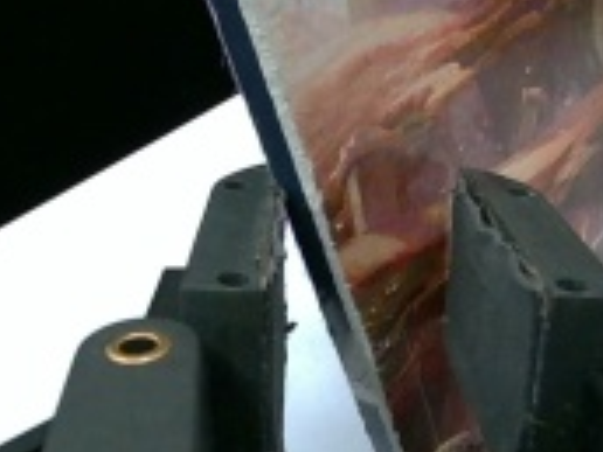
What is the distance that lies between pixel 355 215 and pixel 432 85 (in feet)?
0.08

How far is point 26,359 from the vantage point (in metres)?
0.34

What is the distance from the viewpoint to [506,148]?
0.13 m

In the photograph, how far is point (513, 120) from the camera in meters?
0.12

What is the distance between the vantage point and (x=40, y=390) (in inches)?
12.43

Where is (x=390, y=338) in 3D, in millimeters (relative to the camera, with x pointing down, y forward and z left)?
(17, 117, -14)

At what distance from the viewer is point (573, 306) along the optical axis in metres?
0.07

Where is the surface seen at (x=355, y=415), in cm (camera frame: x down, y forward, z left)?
(6.4, 25.9, -1.8)

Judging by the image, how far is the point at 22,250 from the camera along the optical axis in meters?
0.42

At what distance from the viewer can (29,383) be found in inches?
12.67

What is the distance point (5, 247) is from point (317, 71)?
1.204 ft

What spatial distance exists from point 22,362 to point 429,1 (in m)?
0.28

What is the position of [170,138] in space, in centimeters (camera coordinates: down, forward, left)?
(-5.7, 48.9, 8.4)

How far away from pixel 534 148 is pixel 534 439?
2.59 inches

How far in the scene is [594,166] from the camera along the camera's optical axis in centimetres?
13.9

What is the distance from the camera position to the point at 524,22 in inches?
4.81
